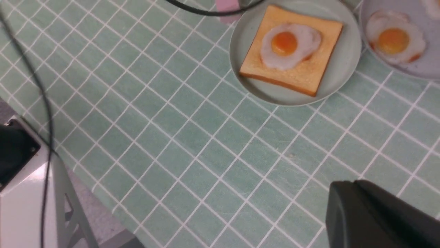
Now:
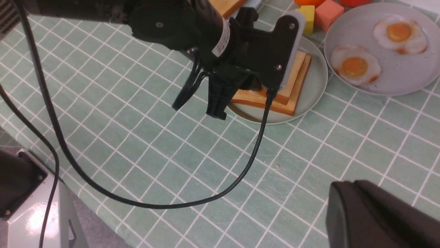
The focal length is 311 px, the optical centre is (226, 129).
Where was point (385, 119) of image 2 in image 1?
[422, 107]
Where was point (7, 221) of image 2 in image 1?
[0, 194]
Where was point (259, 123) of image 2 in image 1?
[275, 104]
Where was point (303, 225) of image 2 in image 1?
[314, 223]
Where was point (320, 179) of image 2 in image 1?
[339, 173]
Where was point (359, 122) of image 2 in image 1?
[391, 110]
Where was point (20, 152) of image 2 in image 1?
[11, 119]
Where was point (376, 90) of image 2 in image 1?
[416, 71]
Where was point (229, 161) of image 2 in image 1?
[237, 145]
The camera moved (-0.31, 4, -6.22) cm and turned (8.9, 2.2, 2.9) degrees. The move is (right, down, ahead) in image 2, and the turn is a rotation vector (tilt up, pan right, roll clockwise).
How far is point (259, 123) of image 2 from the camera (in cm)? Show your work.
Same point in image 1: (275, 104)
Lens distortion: small
With the camera's turn undone = (275, 104) rotated by (-8.9, -2.2, -2.9) degrees = (263, 150)
Disparity in y = 150 - 123 = 27 px
Pixels from centre = 150 - 129 = 21 px
Depth = (focal length * move down - pixels from centre * move ahead) / disparity = (311 * 4 - 21 * (-6.22)) / 27 = (1244 - (-130.62)) / 27 = 1374.62 / 27 = 50.9 cm
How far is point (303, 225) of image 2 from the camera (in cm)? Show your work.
Same point in image 1: (314, 223)
Lens distortion: small
With the camera's turn undone = (314, 223) rotated by (-8.9, -2.2, -2.9) degrees = (312, 273)
Disparity in y = 273 - 225 = 48 px
Pixels from centre = 273 - 129 = 144 px
Depth = (focal length * move down - pixels from centre * move ahead) / disparity = (311 * 4 - 144 * (-6.22)) / 48 = (1244 - (-895.68)) / 48 = 2139.68 / 48 = 44.6 cm
